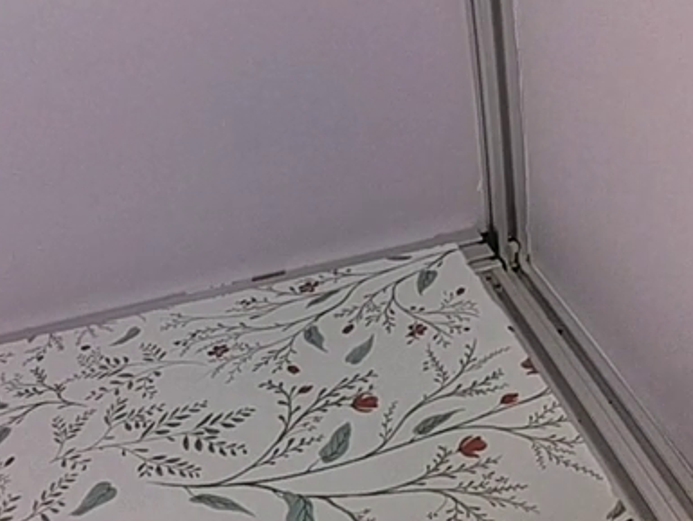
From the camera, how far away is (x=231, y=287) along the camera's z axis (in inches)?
20.20

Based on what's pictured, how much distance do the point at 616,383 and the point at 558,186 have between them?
156mm

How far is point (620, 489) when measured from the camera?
0.893 feet

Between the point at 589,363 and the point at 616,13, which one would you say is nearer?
the point at 616,13

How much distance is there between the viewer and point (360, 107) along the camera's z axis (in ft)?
1.601

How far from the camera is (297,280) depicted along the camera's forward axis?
1.655 ft

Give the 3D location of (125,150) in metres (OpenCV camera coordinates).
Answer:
(-0.181, -0.088, 0.474)

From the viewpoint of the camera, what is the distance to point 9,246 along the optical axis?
0.493 m

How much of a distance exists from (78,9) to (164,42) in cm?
7.5

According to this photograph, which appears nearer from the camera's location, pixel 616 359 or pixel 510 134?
pixel 616 359

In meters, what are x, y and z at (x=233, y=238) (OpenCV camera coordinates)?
(-0.097, -0.018, 0.522)

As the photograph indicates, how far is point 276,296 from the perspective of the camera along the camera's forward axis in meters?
0.487

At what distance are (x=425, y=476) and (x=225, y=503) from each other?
10.9 cm

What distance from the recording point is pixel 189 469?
13.37 inches

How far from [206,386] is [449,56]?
0.317 m

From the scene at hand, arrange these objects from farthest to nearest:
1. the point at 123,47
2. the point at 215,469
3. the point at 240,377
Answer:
the point at 123,47 > the point at 240,377 > the point at 215,469

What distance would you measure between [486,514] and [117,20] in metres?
0.419

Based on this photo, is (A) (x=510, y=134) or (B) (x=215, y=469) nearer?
(B) (x=215, y=469)

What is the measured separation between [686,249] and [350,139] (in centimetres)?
29.4

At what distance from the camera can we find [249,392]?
392 millimetres

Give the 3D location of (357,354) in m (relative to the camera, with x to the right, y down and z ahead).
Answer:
(0.007, 0.062, 0.407)

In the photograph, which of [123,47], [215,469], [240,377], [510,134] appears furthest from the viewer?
[510,134]

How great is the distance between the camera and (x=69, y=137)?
1.515ft
